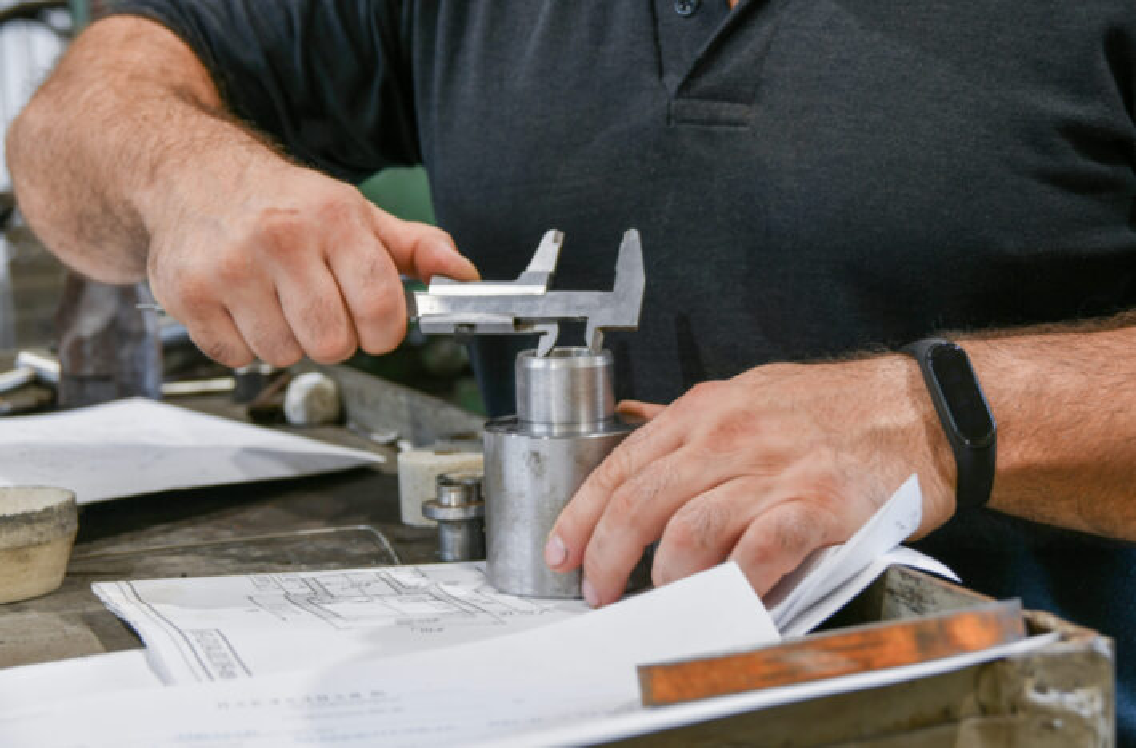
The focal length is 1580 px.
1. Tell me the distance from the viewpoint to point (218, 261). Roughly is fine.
In camera coordinates, point (218, 261) has a depth of 0.71 meters.
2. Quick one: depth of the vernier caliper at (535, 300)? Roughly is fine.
The camera sees the vernier caliper at (535, 300) at a depth of 0.65 meters.
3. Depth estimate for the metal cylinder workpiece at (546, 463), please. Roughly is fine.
From where the picture was taken, the metal cylinder workpiece at (546, 463) is about 0.62 meters away.
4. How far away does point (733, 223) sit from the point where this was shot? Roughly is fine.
By my estimate, point (733, 223) is 0.83 meters from the camera.
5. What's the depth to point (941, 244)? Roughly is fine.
By my estimate, point (941, 244) is 0.80 meters from the camera.
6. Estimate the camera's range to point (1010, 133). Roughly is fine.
The distance from the camera to point (1010, 133) is 0.79 meters.
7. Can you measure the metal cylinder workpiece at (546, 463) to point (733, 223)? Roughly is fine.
The estimated distance from point (733, 223) to the metal cylinder workpiece at (546, 463) is 0.26 meters.
